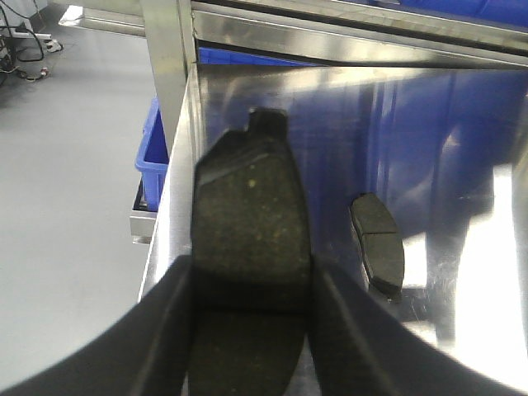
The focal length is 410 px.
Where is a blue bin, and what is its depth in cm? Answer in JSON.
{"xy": [153, 157], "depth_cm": 79.7}
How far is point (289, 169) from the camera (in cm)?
10.2
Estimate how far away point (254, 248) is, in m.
0.104
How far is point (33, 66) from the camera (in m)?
1.902
